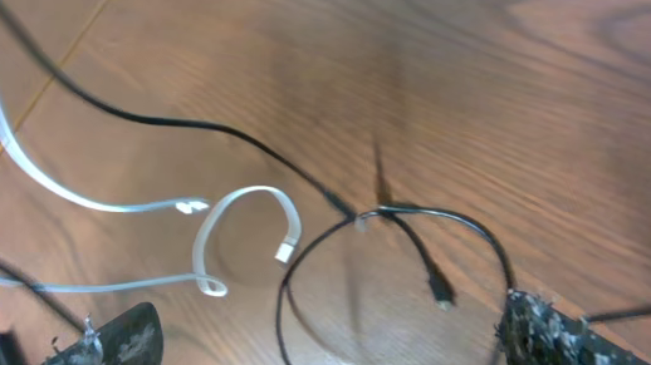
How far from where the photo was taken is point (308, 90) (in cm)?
46.2

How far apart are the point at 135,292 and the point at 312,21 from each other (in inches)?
15.24

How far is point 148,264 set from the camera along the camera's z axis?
1.567ft

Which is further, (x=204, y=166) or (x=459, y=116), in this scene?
(x=204, y=166)

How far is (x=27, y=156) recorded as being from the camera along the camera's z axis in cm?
71.5

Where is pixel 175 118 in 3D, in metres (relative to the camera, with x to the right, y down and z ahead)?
(-0.204, -0.087, 0.555)

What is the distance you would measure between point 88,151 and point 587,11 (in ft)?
2.16

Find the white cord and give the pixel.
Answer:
(112,206)

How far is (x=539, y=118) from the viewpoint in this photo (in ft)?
1.10

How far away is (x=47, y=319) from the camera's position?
52.8cm

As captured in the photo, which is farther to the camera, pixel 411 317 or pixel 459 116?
pixel 459 116

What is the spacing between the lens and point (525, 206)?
1.032 ft

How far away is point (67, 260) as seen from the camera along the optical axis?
1.812ft

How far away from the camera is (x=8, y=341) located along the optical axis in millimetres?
536

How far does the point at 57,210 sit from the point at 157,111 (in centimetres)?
22.3

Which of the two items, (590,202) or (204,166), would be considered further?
(204,166)

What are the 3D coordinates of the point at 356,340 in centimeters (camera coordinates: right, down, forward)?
(2.6, 13.2, 33.5)

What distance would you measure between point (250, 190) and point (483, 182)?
0.24 metres
